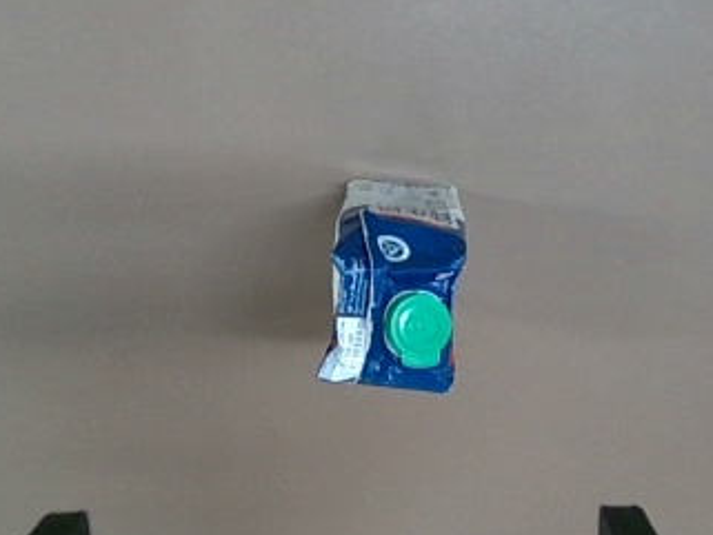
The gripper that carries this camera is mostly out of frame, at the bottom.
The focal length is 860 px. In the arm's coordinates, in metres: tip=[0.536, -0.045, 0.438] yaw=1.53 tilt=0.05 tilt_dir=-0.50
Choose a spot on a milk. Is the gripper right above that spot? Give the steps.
Milk: at (398, 314)
Going straight down, the gripper lands at: (387, 247)
Gap right in the image ≈ 0.006 m
Gap up in the image ≈ -0.028 m
Image right, in the arm's axes = (cos(yaw), sin(yaw)) = (cos(1.53), sin(1.53)) = (0.041, 0.999)
Image up, in the arm's axes = (-sin(yaw), cos(yaw)) = (-0.999, 0.041)
Move = gap right * image right + gap up * image up = 0.006 * (0.041, 0.999) + (-0.028) * (-0.999, 0.041) = (0.028, 0.005) m
Target = tip + move = (0.536, -0.045) + (0.028, 0.005) = (0.564, -0.040) m
Length of the move = sqrt(0.028^2 + 0.005^2) = 0.028 m
Lined up (within 0.02 m)? 0.028 >= 0.02, so no
